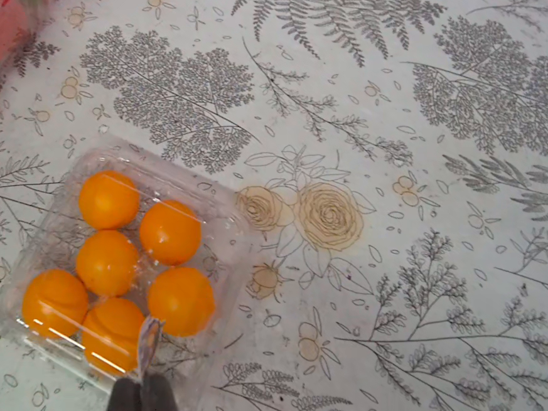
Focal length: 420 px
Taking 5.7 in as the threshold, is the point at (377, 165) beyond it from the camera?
yes
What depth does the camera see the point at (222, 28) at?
about 30.5 cm
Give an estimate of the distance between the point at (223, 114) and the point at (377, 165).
about 10.0 cm
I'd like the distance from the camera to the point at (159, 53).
about 28.4 cm
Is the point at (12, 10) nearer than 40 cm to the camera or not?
yes
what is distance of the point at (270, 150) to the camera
about 28.1 cm
